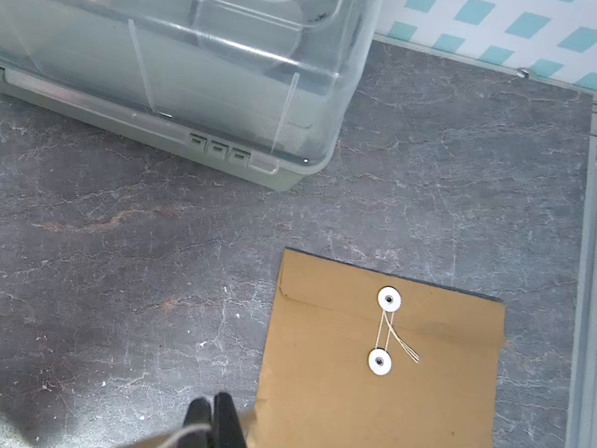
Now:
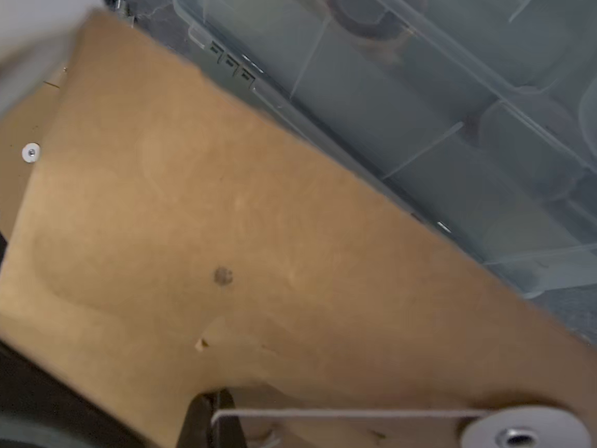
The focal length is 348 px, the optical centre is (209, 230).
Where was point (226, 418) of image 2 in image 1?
moved
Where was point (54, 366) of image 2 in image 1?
out of view
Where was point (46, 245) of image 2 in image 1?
moved
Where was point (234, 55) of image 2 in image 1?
out of view
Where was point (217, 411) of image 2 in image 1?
moved
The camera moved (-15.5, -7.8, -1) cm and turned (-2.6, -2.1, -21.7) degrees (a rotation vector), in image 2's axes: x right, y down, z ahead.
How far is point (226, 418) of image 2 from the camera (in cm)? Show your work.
In image 1: it moved, so can't triangulate
Estimated depth ≈ 8.7 cm
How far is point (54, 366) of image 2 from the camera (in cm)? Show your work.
In image 1: out of view, so can't triangulate
Estimated depth ≈ 8.6 cm
